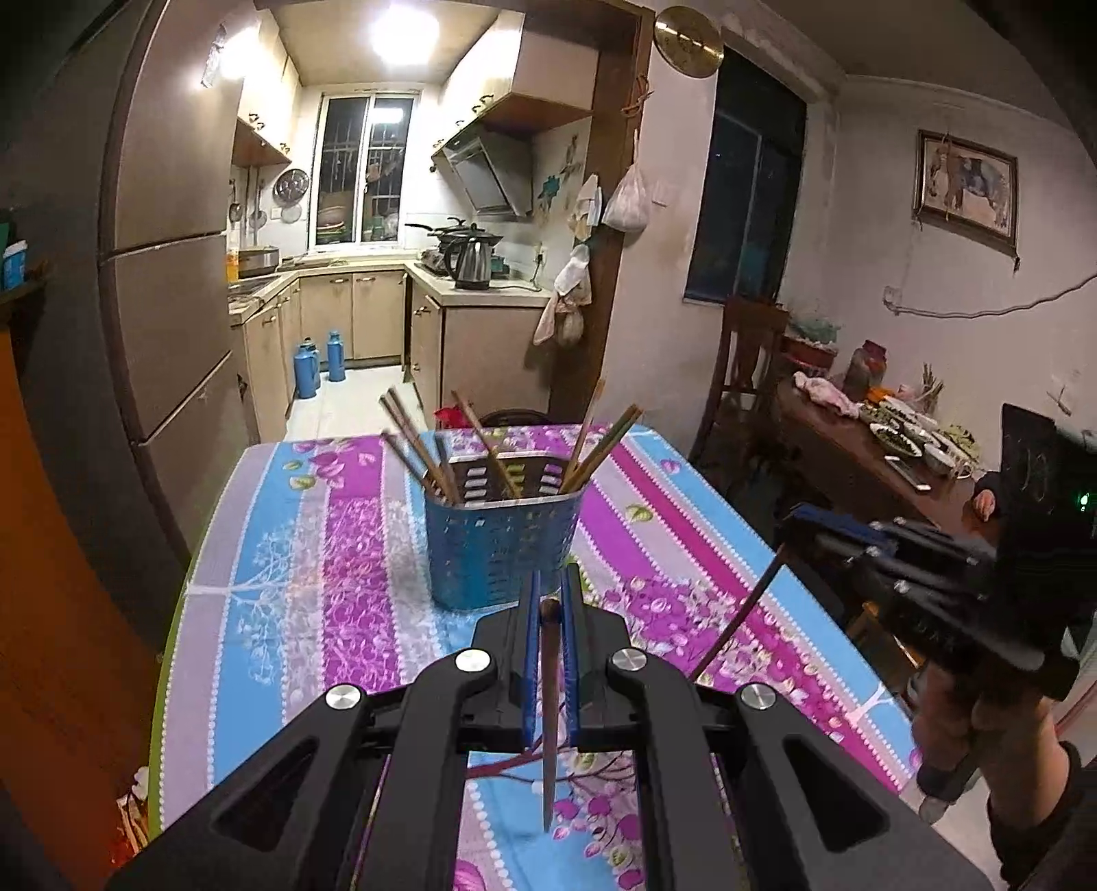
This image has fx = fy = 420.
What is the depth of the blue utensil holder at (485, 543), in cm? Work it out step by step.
Actual span ≈ 13.9 cm
Edge pixels: (427, 536), (576, 524)
Span in the image = sqrt((576 - 427)^2 + (536 - 524)^2) = 149 px
Depth = focal length * actual span / span in the image = 420 * 13.9 / 149 = 39.2 cm
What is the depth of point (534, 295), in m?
1.709
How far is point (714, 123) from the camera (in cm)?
127.0
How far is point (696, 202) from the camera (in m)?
1.402
